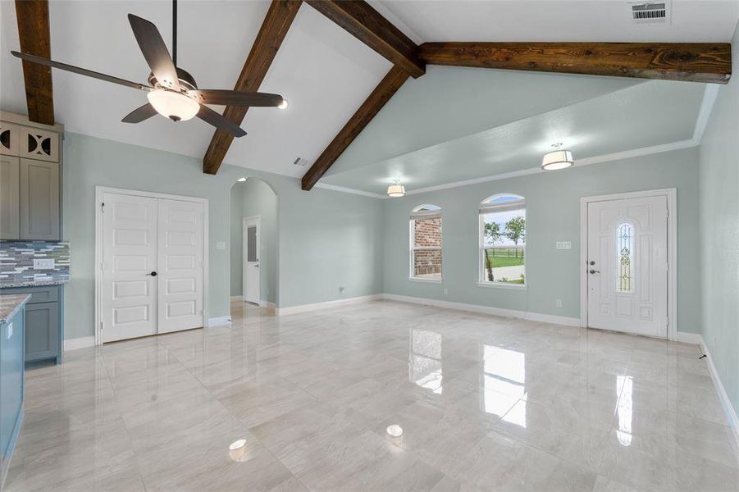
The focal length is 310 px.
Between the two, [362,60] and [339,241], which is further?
[339,241]

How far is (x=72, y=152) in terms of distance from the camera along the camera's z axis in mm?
4141

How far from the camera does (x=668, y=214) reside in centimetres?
441

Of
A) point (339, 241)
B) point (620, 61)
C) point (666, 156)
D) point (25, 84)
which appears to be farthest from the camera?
point (339, 241)

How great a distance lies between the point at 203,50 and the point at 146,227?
8.88 ft

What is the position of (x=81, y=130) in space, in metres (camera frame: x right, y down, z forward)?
(-3.84, -1.54, 4.16)

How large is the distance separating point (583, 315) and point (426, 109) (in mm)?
4157

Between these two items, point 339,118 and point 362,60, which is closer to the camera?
point 362,60

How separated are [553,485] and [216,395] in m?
2.60

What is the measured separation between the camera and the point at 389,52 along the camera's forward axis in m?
3.48

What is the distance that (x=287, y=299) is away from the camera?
247 inches

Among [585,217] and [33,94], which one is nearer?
[33,94]

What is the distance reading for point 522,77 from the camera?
335 cm

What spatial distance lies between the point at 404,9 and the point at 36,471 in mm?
4503

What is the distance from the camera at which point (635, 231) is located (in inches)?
185

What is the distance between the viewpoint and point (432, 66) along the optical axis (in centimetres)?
395

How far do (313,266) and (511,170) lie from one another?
4.37 meters

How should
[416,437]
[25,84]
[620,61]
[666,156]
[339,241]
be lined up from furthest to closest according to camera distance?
1. [339,241]
2. [666,156]
3. [25,84]
4. [620,61]
5. [416,437]

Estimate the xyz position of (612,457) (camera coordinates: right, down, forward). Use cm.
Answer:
(152, 132, 195)

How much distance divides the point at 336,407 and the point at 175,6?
3.51 metres

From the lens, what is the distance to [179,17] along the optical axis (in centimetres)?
318

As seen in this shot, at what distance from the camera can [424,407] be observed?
2561 mm

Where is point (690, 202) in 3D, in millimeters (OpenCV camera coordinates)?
(4406, -603, 4277)
